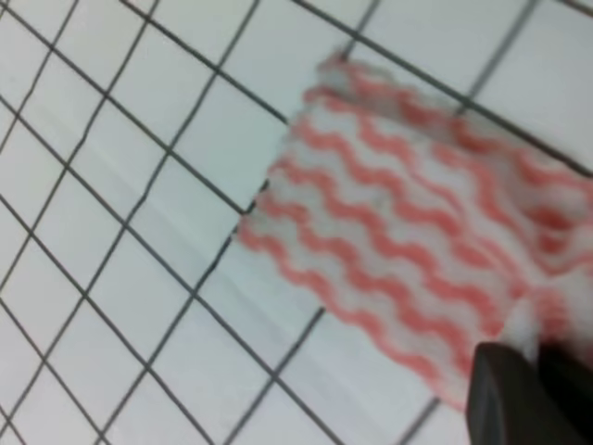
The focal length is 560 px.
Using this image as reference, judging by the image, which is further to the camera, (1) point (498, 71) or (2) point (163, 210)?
(2) point (163, 210)

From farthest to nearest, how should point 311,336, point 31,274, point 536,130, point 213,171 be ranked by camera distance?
point 31,274 > point 213,171 > point 311,336 > point 536,130

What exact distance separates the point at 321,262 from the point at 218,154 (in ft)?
0.22

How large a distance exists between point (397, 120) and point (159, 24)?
0.12m

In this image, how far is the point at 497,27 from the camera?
0.18 metres

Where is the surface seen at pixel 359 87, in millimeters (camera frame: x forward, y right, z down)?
(205, 27, -55)

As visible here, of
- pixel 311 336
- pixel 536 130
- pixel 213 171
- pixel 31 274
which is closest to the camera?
pixel 536 130

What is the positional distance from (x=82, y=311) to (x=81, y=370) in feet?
0.09

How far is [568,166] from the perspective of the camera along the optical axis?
0.17 m

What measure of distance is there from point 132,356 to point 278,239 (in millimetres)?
88

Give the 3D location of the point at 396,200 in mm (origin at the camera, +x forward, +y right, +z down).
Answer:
(196, 38, -13)

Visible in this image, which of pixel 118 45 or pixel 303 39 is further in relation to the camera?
pixel 118 45

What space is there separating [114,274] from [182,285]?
1.52 inches

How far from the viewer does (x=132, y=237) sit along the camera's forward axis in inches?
9.97

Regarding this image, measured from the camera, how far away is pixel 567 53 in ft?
0.57

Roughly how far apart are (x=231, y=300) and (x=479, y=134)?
0.363 feet

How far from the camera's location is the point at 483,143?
0.18 metres

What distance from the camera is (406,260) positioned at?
0.631 ft

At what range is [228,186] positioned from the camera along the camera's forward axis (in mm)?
232

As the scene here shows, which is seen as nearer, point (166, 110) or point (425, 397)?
point (425, 397)

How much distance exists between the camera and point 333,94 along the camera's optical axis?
210mm

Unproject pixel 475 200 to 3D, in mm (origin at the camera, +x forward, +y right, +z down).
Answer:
(182, 61, -12)

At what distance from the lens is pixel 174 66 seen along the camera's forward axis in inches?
9.76
